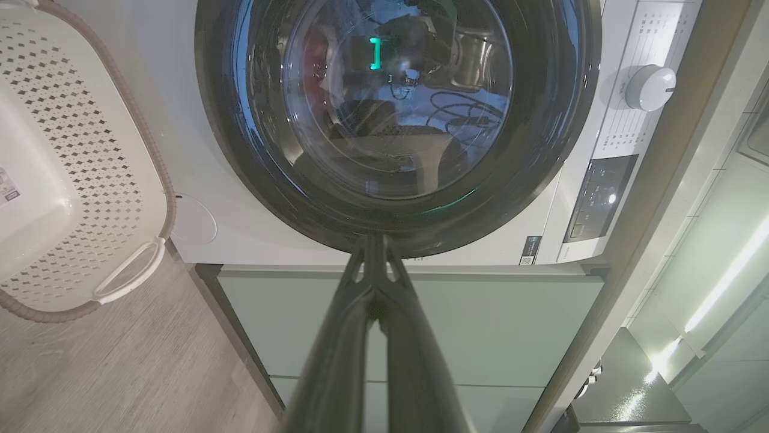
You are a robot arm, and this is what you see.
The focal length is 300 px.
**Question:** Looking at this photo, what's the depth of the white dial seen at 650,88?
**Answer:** 35.8 cm

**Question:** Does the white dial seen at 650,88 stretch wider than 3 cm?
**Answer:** yes

